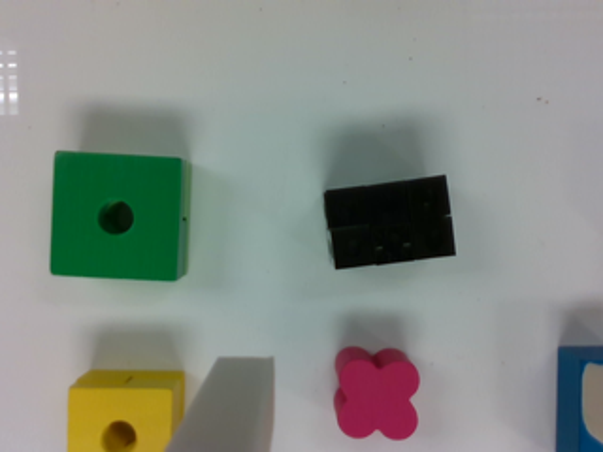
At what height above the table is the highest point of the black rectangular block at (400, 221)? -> About 0.037 meters.
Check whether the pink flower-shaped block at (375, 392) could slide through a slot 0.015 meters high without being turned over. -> No.
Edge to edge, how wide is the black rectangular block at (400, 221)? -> About 0.037 meters.
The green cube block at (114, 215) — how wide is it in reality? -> About 0.062 meters.
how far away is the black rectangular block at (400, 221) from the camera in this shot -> About 0.273 meters.
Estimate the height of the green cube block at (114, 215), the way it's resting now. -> About 0.029 meters.
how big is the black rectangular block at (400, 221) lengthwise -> About 0.056 meters.
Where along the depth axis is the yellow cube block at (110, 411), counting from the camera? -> About 0.282 meters.
